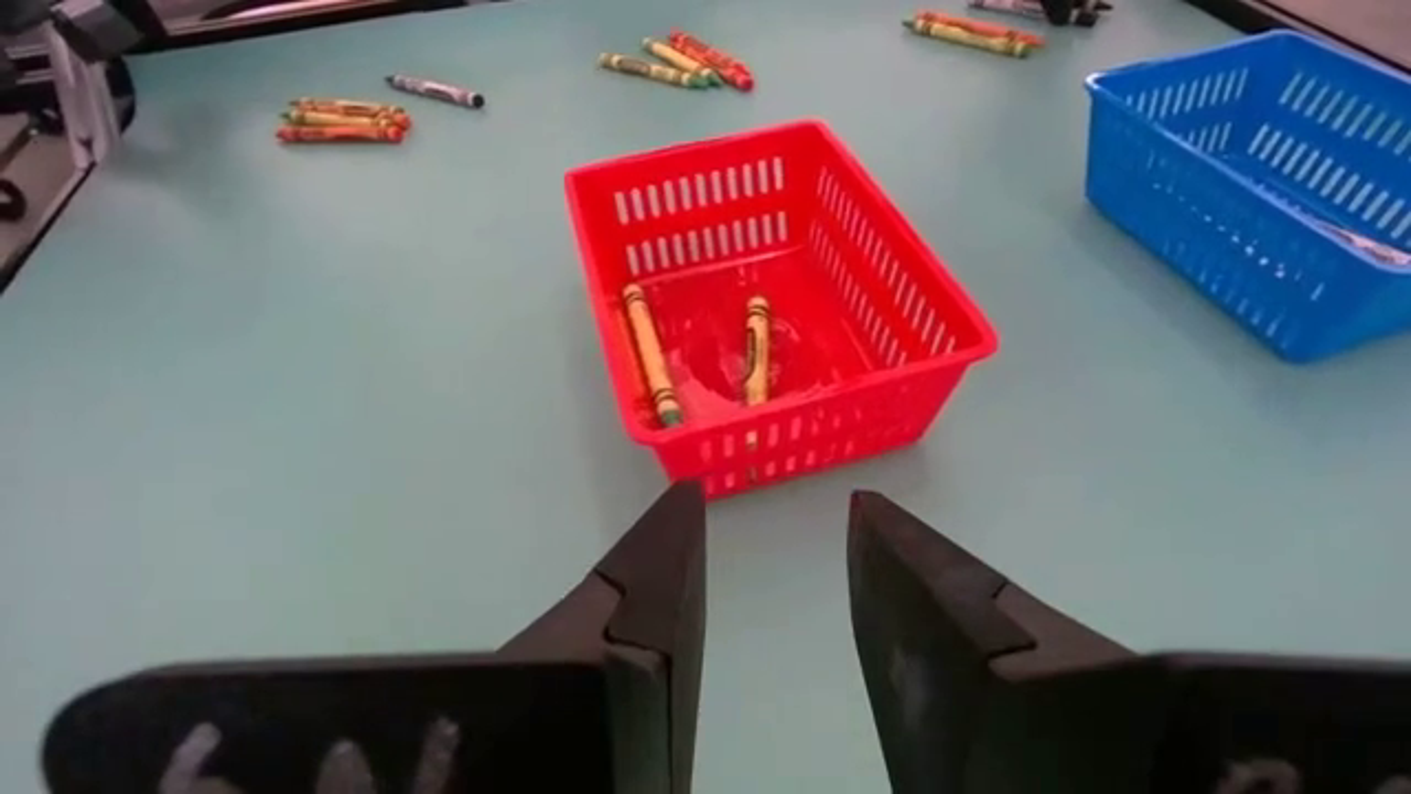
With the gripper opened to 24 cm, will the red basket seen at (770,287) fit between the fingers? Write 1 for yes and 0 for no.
1
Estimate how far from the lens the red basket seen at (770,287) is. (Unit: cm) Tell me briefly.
Roughly 32.2 cm from the viewpoint.
